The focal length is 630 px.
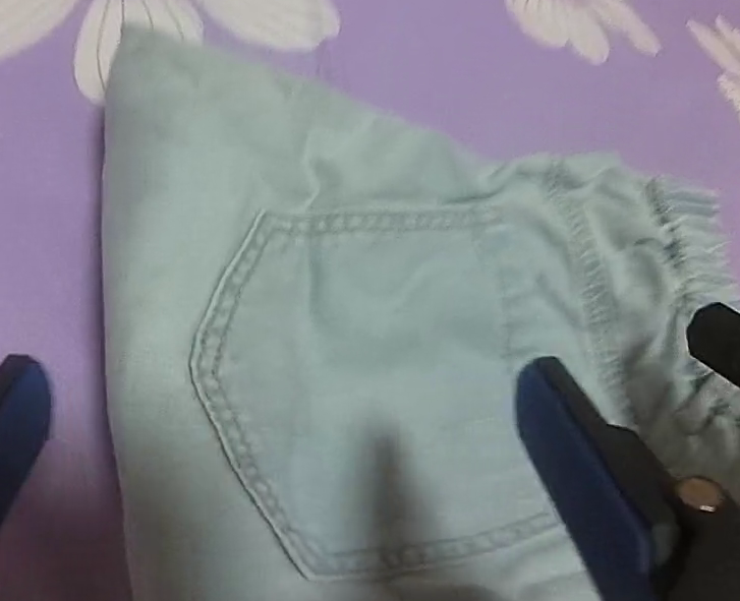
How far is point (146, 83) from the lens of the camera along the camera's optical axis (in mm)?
165

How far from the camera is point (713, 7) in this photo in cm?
56.6

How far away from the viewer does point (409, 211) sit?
0.631 ft

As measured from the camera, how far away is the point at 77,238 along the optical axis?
0.180 metres

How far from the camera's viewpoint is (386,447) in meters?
0.170

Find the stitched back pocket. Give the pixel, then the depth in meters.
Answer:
[372, 395], 0.177 meters

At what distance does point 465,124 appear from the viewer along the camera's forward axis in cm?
28.5

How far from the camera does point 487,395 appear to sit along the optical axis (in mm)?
192

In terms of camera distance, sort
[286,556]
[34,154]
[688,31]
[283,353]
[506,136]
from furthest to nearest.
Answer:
[688,31], [506,136], [34,154], [283,353], [286,556]

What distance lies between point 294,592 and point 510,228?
0.136m

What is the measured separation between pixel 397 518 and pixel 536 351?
76 millimetres

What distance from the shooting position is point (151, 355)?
5.31 inches

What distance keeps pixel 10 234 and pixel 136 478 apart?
95mm

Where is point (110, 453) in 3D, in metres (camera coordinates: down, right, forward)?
(0.043, -0.068, 0.156)

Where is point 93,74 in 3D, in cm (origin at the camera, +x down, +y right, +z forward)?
(-8.5, -10.5, 21.1)

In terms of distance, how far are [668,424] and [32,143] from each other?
0.238 m

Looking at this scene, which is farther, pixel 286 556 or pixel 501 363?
pixel 501 363

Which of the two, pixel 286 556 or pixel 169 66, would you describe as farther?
pixel 169 66
